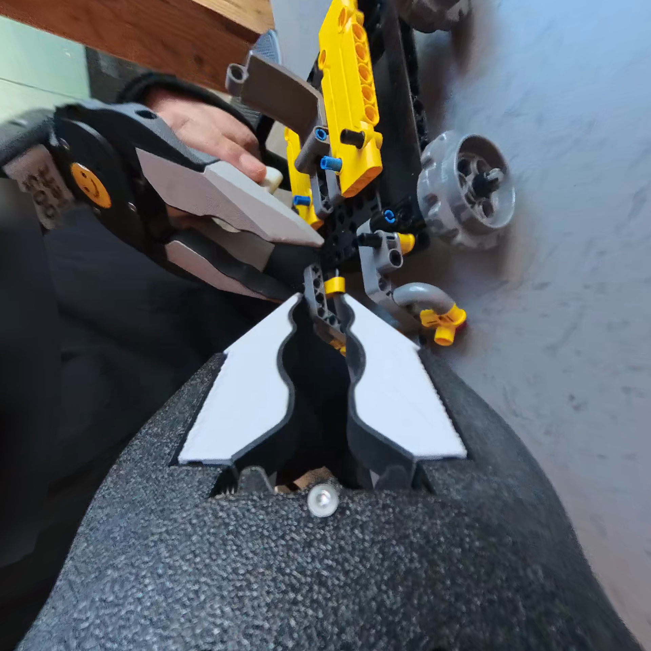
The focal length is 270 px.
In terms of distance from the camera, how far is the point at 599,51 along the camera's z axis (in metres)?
0.077

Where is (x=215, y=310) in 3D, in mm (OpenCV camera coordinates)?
(-101, -14, 251)

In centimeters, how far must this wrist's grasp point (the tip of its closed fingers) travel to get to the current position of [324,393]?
14.5

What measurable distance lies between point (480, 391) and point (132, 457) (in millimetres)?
122

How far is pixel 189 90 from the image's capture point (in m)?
0.185

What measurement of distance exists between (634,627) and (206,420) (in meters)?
0.143

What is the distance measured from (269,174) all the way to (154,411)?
0.619 feet

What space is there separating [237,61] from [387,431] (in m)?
1.001

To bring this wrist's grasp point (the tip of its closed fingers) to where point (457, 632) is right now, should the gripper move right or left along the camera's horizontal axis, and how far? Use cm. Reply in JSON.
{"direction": "right", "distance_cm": 1.9}

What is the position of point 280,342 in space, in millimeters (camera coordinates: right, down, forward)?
(-16, 6, 99)

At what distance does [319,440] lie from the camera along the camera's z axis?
289 mm

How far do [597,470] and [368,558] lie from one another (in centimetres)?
9.1

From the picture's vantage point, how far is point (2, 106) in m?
1.553

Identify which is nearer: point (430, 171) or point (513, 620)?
point (513, 620)

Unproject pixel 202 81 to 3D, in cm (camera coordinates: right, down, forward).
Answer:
(-33.4, -66.4, 74.4)

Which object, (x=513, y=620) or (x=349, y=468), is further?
(x=349, y=468)

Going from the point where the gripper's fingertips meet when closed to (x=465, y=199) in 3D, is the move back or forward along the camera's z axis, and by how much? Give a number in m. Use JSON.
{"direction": "back", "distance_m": 0.070}

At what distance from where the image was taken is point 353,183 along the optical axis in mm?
112

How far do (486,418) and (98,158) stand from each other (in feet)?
0.686

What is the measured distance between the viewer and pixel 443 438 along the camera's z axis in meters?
0.067

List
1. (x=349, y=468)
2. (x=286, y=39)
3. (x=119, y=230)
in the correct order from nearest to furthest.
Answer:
(x=119, y=230)
(x=286, y=39)
(x=349, y=468)

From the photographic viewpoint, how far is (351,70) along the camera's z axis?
0.105 m

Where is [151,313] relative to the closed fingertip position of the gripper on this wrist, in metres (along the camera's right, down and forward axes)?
(-0.142, 0.004, 0.071)

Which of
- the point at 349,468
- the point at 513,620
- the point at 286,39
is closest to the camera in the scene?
the point at 513,620

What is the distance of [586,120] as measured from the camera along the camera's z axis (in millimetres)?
81

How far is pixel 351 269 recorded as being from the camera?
0.474 feet

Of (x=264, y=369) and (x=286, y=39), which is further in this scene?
(x=286, y=39)
